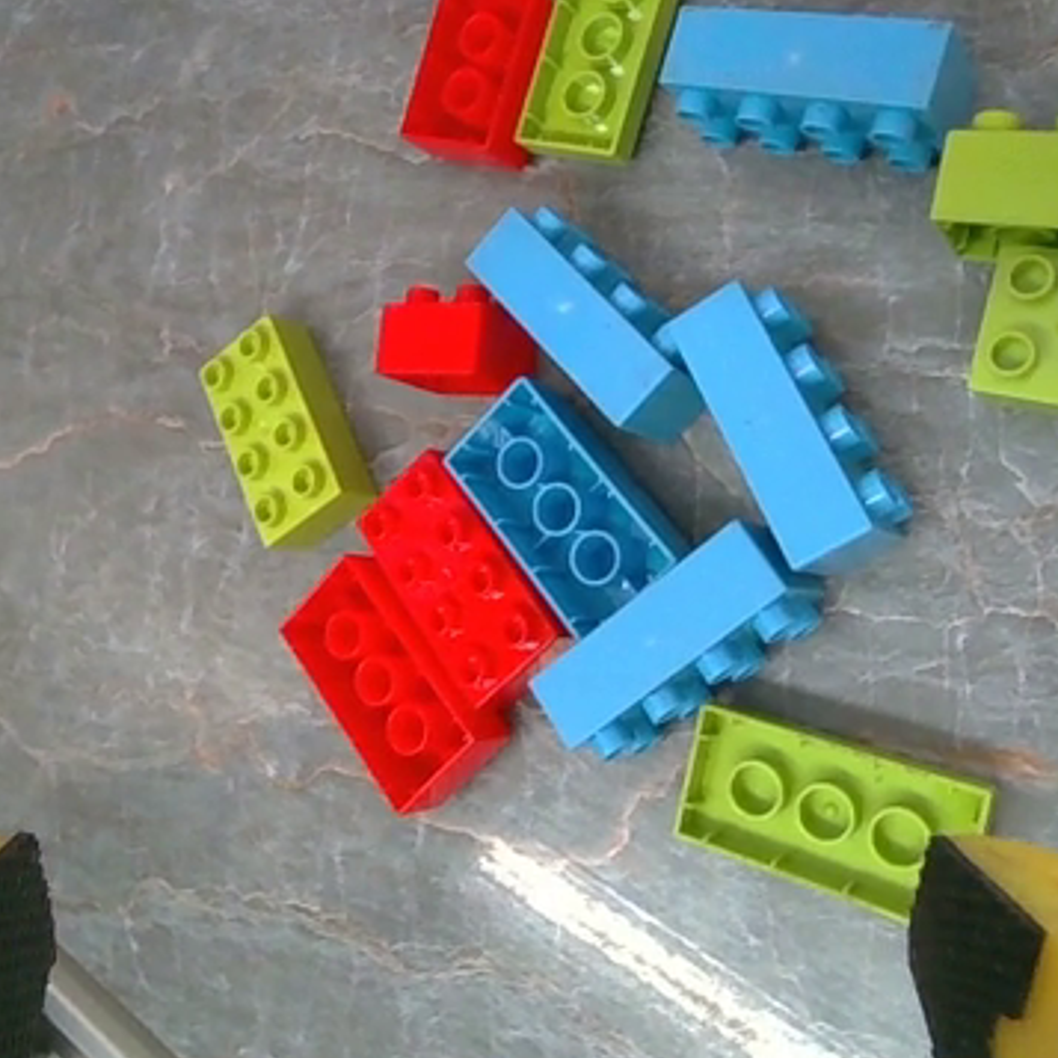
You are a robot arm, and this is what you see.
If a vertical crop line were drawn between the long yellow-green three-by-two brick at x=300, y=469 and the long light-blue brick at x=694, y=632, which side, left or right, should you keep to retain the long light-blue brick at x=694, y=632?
right
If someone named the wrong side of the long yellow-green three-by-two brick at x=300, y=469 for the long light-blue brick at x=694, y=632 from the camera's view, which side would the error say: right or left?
left
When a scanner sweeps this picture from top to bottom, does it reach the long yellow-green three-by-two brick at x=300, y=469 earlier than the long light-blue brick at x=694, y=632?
yes
